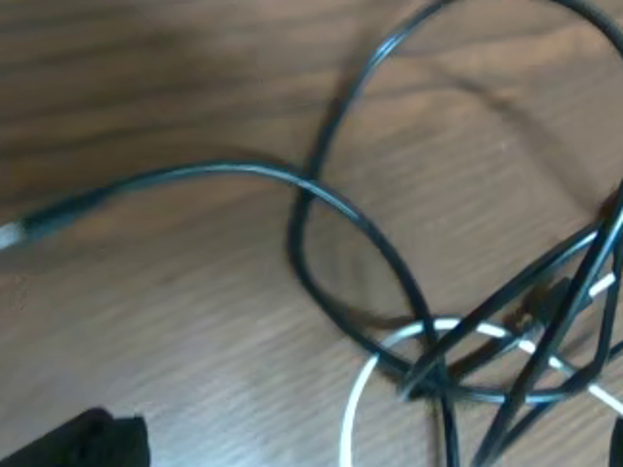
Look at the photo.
<question>Find the depth of the spot at pixel (298, 339). I need it in centimetres.</question>
<answer>21.7 cm</answer>
<question>Estimate the distance that separates the spot at pixel (298, 339) and the spot at pixel (102, 148). I need it in centimetres.</question>
<answer>9.0 cm</answer>
<question>closest to cam between the spot at pixel (102, 148) and the spot at pixel (482, 94)?</question>
<answer>The spot at pixel (102, 148)</answer>
<question>Tell me whether the spot at pixel (296, 240) is closer to the camera than the spot at pixel (531, 27). Reply YES or NO.</question>
<answer>YES</answer>
